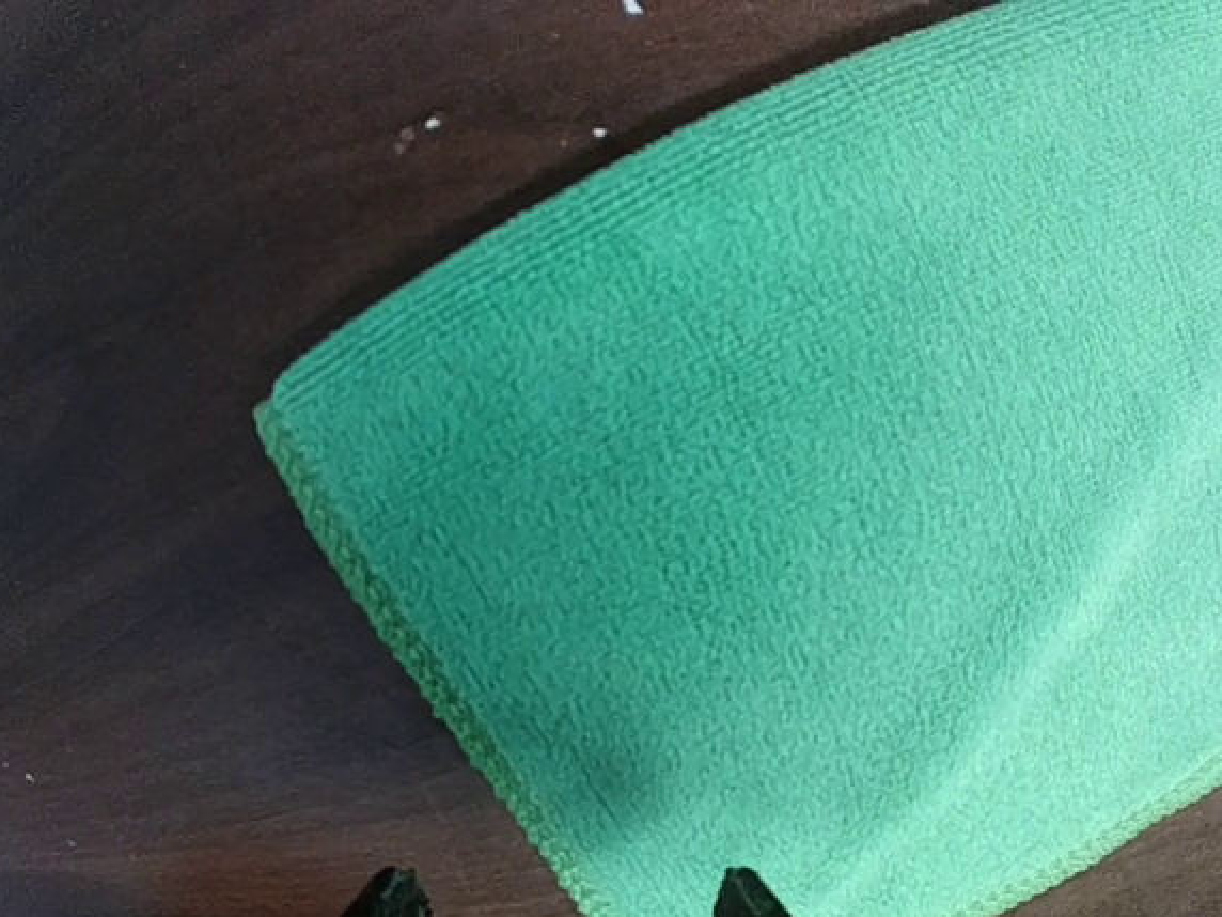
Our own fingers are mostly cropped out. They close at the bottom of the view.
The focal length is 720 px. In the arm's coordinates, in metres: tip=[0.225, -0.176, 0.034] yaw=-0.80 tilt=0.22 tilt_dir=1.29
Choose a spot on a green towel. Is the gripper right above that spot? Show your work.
Green towel: at (768, 492)
Where the gripper would land: (578, 823)
Offset right in the picture ~ 0.026 m
Offset up in the picture ~ 0.056 m
Picture right, in the arm's axes = (cos(yaw), sin(yaw)) = (cos(-0.80), sin(-0.80)) = (0.697, -0.717)
Picture up, in the arm's axes = (-sin(yaw), cos(yaw)) = (0.717, 0.697)
Move = offset right * picture right + offset up * picture up = 0.026 * (0.697, -0.717) + 0.056 * (0.717, 0.697) = (0.058, 0.020) m
New position = tip + move = (0.225, -0.176) + (0.058, 0.020) = (0.283, -0.156) m
Distance to move = sqrt(0.058**2 + 0.020**2) = 0.061 m
Lined up (within 0.02 m)? 0.061 >= 0.02, so no
